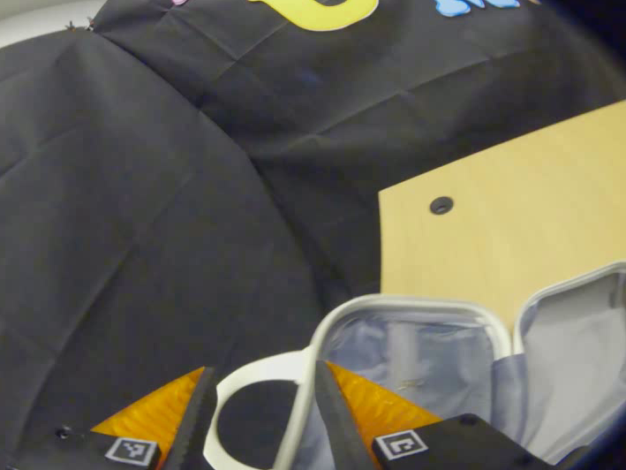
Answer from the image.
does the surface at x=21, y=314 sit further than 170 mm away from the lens yes
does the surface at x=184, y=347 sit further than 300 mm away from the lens yes
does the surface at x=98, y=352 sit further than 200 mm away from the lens yes
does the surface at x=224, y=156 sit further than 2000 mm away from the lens no
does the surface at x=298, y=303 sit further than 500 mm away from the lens yes
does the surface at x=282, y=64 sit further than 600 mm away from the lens yes
